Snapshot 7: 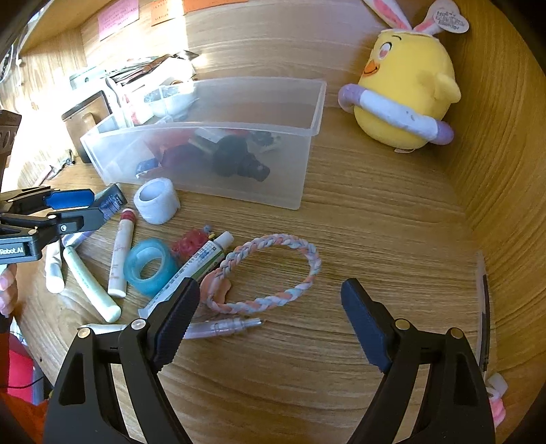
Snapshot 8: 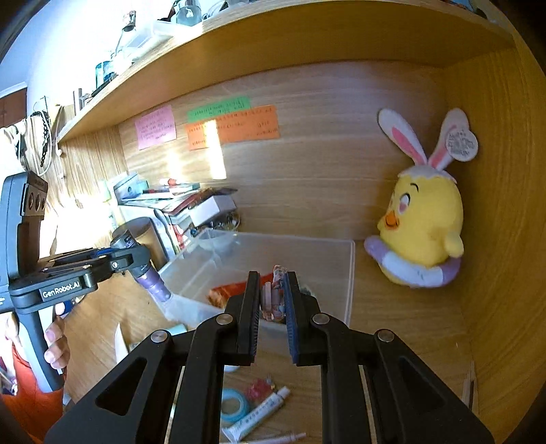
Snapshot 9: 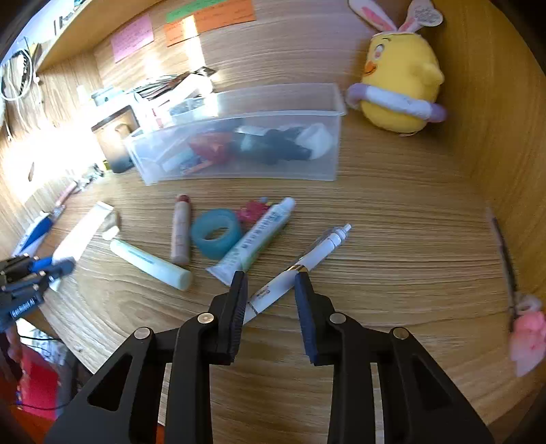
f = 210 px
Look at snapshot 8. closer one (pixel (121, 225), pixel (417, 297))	Pixel (417, 297)
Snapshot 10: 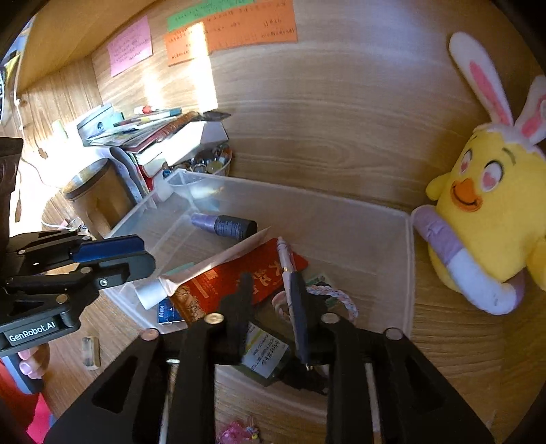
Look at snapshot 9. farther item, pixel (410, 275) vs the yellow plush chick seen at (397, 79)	The yellow plush chick seen at (397, 79)
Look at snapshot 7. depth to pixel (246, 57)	28.7 centimetres
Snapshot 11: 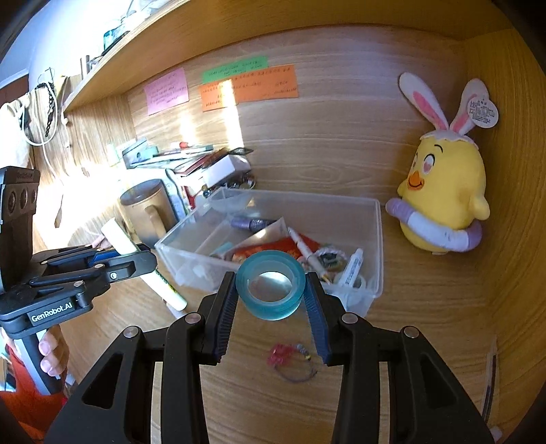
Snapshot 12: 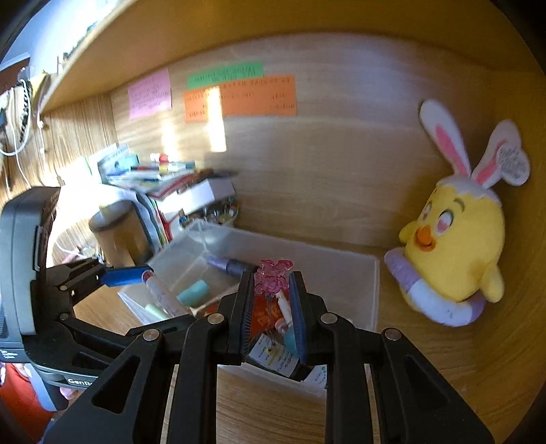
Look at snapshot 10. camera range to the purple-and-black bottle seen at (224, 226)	23.2 centimetres
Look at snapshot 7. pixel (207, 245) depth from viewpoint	13.4 centimetres
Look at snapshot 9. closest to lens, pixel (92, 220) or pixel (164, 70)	Pixel (92, 220)
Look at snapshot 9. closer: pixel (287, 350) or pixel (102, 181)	Pixel (287, 350)
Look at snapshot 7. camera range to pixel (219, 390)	9.1 centimetres
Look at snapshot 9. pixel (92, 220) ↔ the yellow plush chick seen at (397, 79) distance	47.5 centimetres
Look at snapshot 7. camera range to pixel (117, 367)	9.1 centimetres
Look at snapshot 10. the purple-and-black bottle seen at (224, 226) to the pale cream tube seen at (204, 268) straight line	6.1 centimetres
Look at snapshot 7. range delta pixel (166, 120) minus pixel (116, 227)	11.5 centimetres
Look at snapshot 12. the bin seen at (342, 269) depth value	24.7 centimetres
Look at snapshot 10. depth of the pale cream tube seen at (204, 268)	18.6 centimetres
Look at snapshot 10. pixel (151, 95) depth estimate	28.9 centimetres
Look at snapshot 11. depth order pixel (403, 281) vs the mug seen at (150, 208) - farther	The mug seen at (150, 208)
